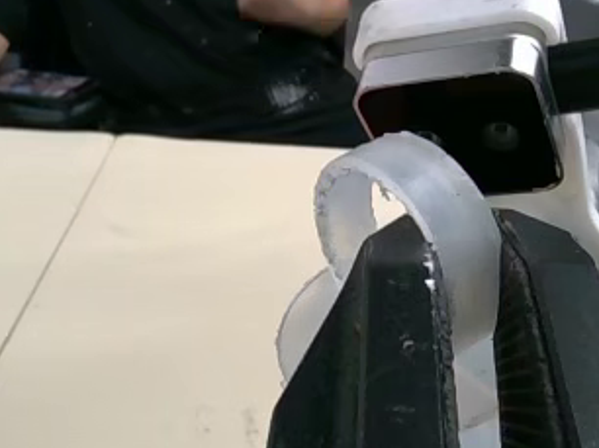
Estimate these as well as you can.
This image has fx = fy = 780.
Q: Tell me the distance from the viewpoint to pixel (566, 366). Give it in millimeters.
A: 66mm
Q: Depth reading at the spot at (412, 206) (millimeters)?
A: 93mm
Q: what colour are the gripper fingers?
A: the gripper fingers are black.
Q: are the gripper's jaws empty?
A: no, they're holding something
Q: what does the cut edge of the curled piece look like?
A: rough and jagged
